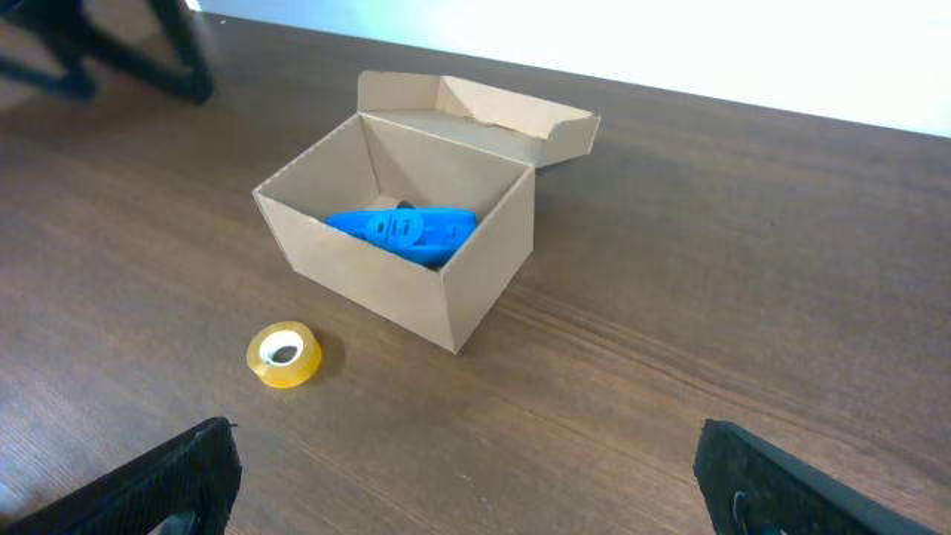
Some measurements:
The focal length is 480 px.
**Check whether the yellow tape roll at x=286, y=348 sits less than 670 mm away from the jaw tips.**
Yes

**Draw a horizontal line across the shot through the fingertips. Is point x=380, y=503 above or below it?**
Below

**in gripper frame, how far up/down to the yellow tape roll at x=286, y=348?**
159 mm down

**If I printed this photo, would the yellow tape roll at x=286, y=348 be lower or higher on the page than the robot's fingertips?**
Higher

